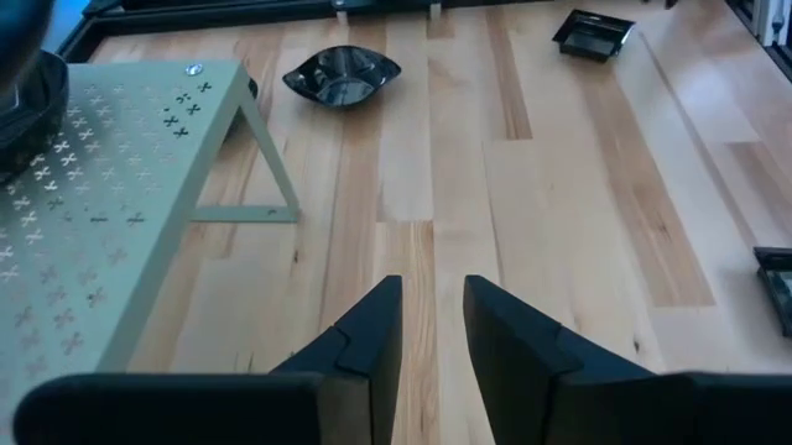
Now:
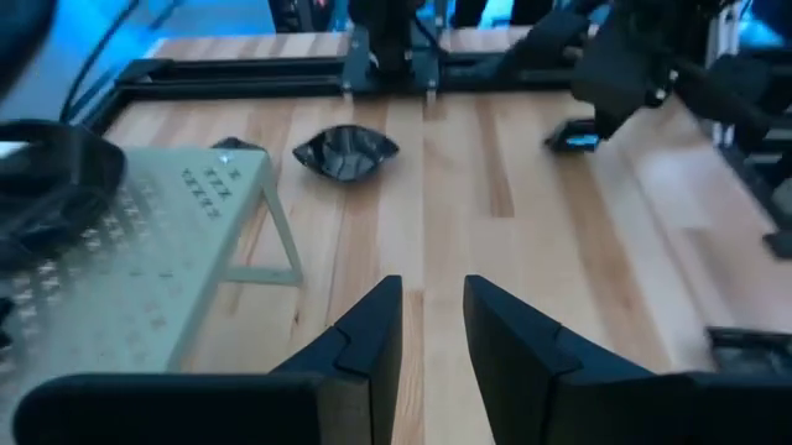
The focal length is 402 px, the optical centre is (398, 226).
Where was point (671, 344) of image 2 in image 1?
[711, 269]
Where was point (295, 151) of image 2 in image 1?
[285, 77]
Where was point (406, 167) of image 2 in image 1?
[410, 90]
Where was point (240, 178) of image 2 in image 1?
[211, 91]
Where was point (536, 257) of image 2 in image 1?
[558, 181]
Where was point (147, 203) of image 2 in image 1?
[105, 126]
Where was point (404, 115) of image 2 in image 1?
[405, 33]
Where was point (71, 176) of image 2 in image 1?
[0, 91]
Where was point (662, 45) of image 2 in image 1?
moved
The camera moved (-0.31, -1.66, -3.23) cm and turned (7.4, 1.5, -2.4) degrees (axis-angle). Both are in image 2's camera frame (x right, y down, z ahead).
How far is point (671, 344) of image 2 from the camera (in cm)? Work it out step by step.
Match in image 1: (711, 269)
Lens distortion: small
With the camera's turn undone = (711, 269) rotated by (-7.4, -1.5, 2.4) degrees = (699, 334)
Shift in x = 699 - 671 = 28 px
Pixels from centre = 699 - 398 = 301 px
Depth = (focal length × move right - pixels from centre × move ahead) / shift = (402 × (-0.31) - 301 × (-3.23)) / 28 = (-124.62 - (-972.23)) / 28 = 847.61 / 28 = 30.3 cm
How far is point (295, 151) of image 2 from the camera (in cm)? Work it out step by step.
Match in image 1: (285, 77)
Lens distortion: small
With the camera's turn undone = (285, 77) rotated by (-7.4, -1.5, 2.4) degrees = (283, 128)
Shift in y = 128 - 151 = -23 px
Pixels from centre = 128 - 226 = -98 px
Depth = (focal length × move down - pixels from centre × move ahead) / shift = (402 × (-1.66) - (-98) × (-3.23)) / (-23) = (-667.32 - 316.54) / (-23) = -983.86 / (-23) = 42.8 cm
